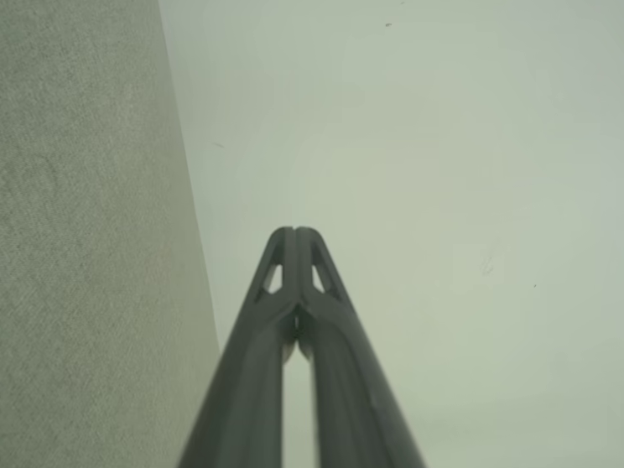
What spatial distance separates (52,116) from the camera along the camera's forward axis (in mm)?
187

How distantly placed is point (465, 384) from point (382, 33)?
74.1 cm

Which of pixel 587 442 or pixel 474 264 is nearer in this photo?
pixel 474 264

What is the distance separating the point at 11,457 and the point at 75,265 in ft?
0.314

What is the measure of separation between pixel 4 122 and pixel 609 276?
90.0cm

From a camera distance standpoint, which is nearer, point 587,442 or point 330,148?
point 330,148

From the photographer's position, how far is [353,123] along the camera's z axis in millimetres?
617

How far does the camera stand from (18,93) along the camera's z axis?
0.163 metres

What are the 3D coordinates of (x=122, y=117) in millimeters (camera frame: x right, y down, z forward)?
(-133, -82, 272)

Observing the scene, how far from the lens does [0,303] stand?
0.160m

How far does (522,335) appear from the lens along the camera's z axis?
844 millimetres

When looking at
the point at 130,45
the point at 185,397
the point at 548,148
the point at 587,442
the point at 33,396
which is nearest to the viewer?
the point at 33,396

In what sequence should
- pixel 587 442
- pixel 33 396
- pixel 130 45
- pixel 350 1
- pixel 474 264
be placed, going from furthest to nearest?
1. pixel 587 442
2. pixel 474 264
3. pixel 350 1
4. pixel 130 45
5. pixel 33 396

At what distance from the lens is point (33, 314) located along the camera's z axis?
18.0 centimetres

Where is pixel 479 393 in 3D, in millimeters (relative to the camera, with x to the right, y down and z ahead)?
(373, 358, 933)

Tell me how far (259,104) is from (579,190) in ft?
1.715

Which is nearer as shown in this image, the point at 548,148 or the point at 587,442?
the point at 548,148

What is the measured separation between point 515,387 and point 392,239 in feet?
1.649

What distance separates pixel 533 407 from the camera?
0.956m

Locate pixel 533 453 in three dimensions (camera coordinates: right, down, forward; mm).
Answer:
(554, 549, 1041)

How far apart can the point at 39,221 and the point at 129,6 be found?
19.3 cm

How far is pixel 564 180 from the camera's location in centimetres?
65.6

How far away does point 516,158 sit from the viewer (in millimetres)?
636
